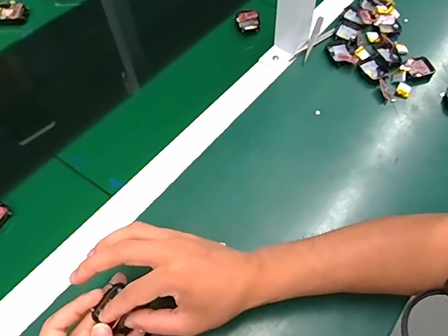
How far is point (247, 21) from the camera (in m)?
0.619
